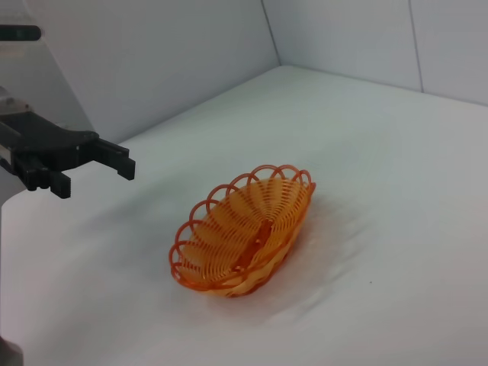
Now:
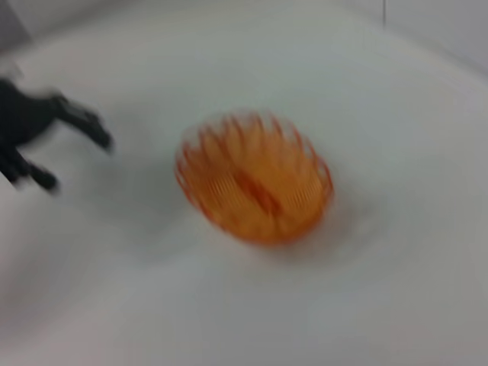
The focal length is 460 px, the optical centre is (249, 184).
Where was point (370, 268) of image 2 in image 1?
[443, 307]
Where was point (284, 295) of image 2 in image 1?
[345, 340]
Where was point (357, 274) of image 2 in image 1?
[429, 315]
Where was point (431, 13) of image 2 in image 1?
[476, 89]
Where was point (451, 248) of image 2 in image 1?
out of view
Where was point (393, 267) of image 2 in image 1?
[470, 304]
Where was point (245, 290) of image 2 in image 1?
[301, 338]
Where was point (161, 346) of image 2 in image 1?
out of view
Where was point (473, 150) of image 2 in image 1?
out of view
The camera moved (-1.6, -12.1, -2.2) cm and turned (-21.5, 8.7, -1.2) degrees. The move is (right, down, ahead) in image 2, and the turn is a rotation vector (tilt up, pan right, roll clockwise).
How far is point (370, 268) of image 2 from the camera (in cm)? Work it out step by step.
Same point in image 1: (443, 307)
Lens distortion: small
Without the rotation = (443, 307) rotated by (21.5, -8.7, 1.2) degrees = (360, 132)
Parallax in y = 132 - 268 = -136 px
Pixels from centre = 132 - 184 = -52 px
Depth = (focal length * move down - pixels from centre * move ahead) / parallax = (460 * (-12.1) - (-52) * (-2.2)) / (-136) = (-5566 - 114.4) / (-136) = -5680.4 / (-136) = 41.8 cm
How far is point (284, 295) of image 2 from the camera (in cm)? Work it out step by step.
Same point in image 1: (345, 340)
Lens distortion: small
Without the rotation = (345, 340) rotated by (21.5, -8.7, 1.2) degrees = (269, 161)
Parallax in y = 161 - 295 = -134 px
Pixels from centre = 161 - 184 = -23 px
Depth = (focal length * move down - pixels from centre * move ahead) / parallax = (460 * (-12.1) - (-23) * (-2.2)) / (-134) = (-5566 - 50.6) / (-134) = -5616.6 / (-134) = 41.9 cm
